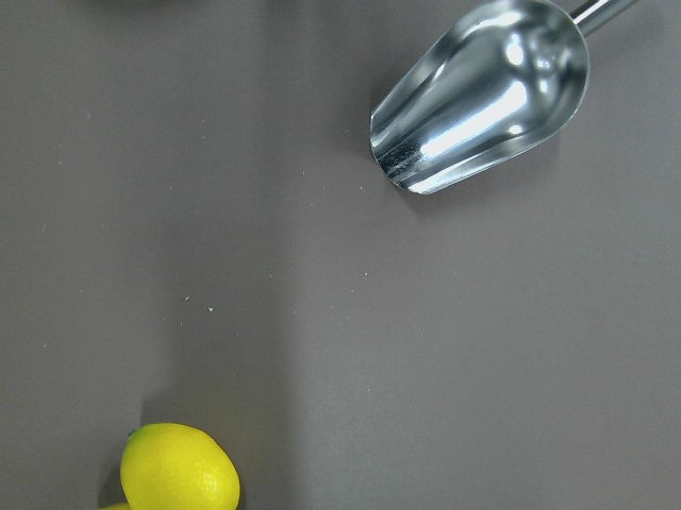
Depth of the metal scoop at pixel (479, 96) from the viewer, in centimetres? 32.8 centimetres
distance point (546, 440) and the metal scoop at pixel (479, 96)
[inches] 9.9 inches
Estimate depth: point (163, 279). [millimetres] 366 millimetres
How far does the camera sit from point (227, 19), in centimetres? 35.6 centimetres
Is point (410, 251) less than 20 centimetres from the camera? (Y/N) N
